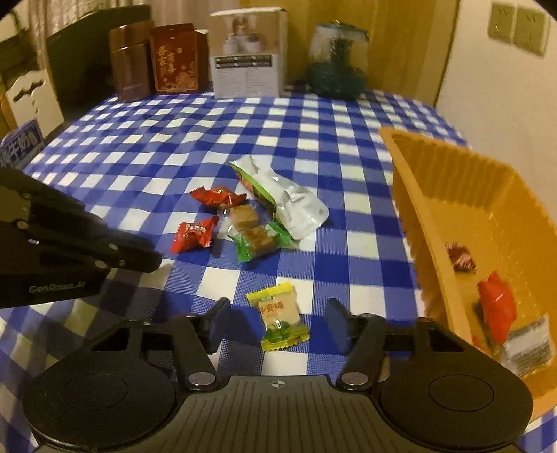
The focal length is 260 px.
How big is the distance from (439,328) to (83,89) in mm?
1139

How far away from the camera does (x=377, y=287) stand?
7.28 inches

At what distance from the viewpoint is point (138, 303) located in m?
0.170

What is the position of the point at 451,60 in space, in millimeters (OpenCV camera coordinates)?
(417, -433, 404)

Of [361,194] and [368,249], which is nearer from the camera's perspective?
[368,249]

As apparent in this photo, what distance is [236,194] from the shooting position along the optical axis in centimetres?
25.0

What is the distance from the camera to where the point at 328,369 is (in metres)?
0.145

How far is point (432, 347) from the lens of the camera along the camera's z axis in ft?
0.242

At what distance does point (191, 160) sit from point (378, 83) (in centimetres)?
49.6

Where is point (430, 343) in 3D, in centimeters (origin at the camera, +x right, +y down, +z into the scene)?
(4.9, 3.3, 6.9)

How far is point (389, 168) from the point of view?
296mm

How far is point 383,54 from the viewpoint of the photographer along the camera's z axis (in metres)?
0.449

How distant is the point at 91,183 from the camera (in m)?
0.266

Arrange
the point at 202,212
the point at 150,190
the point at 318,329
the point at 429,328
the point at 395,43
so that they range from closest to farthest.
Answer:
1. the point at 429,328
2. the point at 318,329
3. the point at 202,212
4. the point at 150,190
5. the point at 395,43

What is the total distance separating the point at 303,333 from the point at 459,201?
0.817ft

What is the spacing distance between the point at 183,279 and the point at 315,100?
0.423 meters

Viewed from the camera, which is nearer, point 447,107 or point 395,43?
point 395,43
